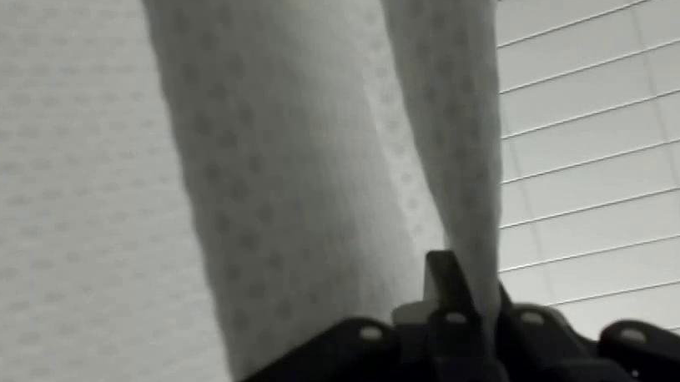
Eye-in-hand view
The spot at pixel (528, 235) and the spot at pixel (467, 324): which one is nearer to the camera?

spot at pixel (467, 324)

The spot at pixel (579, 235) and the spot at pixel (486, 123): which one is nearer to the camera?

spot at pixel (486, 123)

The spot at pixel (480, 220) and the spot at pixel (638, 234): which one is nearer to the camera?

spot at pixel (480, 220)

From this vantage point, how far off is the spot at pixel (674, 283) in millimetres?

846

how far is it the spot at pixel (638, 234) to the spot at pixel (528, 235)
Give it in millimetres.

150

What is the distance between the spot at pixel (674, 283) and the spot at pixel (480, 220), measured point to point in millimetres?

836

